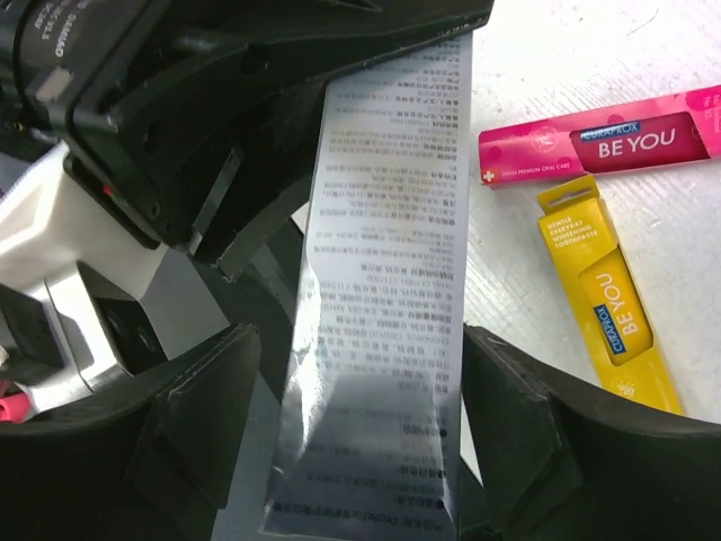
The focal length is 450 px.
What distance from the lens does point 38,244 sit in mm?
114

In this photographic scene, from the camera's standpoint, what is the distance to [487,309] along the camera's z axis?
0.341 meters

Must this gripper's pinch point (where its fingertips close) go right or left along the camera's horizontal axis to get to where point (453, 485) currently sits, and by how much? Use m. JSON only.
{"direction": "right", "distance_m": 0.024}

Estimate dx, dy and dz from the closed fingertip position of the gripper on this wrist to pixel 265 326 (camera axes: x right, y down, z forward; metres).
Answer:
(-0.092, 0.040, 0.304)

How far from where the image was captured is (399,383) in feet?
0.349

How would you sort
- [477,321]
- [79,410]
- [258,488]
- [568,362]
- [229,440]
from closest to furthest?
[79,410] < [229,440] < [568,362] < [477,321] < [258,488]

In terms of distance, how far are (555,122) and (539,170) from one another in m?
0.031

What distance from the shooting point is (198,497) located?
0.100m

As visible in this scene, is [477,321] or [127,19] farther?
[477,321]

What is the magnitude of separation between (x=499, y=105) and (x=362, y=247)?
0.844ft

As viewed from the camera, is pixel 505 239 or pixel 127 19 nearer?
pixel 127 19

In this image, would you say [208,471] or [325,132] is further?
[325,132]

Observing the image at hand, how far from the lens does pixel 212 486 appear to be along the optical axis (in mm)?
108

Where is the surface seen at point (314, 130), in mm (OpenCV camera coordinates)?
(-17, -54, 172)

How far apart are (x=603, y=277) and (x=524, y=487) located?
8.90 inches

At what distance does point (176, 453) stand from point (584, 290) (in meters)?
0.265

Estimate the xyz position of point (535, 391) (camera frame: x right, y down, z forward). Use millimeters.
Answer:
(35, 24, 86)

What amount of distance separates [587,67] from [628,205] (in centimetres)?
9.7

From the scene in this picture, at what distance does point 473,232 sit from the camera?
1.120 ft

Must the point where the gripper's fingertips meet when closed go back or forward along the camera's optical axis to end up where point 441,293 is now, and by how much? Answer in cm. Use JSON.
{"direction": "back", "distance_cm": 3.6}

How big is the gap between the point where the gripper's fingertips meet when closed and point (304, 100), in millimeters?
92

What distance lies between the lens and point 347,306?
0.113 metres

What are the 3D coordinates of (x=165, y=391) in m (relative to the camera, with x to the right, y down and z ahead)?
(-0.038, 0.024, 0.086)

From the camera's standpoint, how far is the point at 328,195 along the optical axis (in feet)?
0.401

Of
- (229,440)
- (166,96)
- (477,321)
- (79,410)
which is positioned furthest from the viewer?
(477,321)

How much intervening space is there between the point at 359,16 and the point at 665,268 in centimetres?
26.2

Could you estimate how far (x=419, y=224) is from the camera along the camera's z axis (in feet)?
0.388
